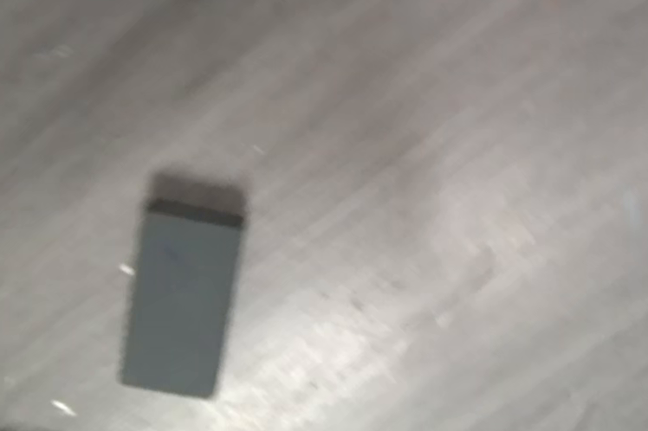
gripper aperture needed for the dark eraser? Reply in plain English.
The span of the dark eraser from edge to edge is 2.5 cm.
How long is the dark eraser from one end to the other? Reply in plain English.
The overall length of the dark eraser works out to 4.7 cm.
